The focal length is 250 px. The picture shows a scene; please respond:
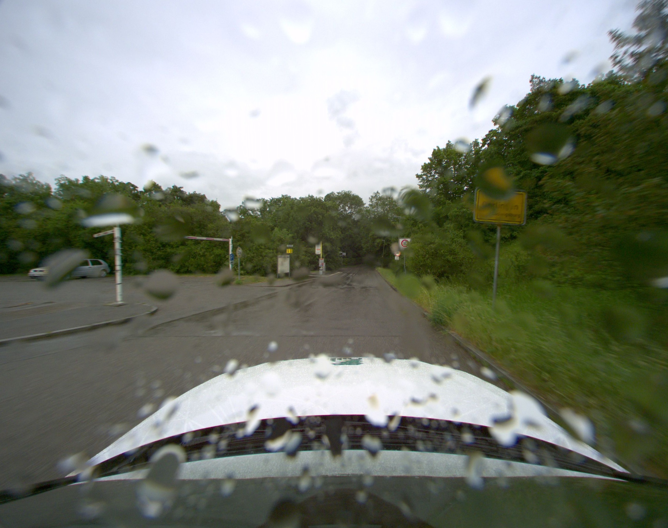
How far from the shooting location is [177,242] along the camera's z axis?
21.5 metres

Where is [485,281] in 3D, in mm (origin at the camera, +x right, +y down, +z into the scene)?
(6274, 812, 10695)

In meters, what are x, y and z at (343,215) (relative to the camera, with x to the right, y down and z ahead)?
(1.43, -14.67, 79.36)

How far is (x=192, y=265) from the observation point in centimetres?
2111

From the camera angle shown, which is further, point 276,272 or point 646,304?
point 276,272

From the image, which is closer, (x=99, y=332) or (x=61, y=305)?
(x=99, y=332)

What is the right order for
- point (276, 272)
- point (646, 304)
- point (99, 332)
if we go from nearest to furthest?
point (646, 304) < point (99, 332) < point (276, 272)

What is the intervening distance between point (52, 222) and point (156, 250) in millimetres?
7215

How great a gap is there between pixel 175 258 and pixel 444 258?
2203cm

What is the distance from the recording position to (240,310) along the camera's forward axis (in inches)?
317

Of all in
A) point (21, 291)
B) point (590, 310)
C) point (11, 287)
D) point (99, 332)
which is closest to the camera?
point (99, 332)

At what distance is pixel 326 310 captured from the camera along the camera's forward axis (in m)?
8.00

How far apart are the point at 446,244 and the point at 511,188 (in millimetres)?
6349

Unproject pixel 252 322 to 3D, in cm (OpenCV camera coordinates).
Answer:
(-220, 151, 640)

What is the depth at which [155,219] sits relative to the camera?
21.5 m

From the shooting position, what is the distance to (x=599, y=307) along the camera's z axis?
235 inches

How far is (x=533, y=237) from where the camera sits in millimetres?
5479

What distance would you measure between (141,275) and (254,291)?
1424 centimetres

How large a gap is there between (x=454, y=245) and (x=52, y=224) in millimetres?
28116

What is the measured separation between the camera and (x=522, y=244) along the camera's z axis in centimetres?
561

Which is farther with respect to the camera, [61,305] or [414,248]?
[414,248]

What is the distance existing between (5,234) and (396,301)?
1249 inches

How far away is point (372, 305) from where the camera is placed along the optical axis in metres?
8.90
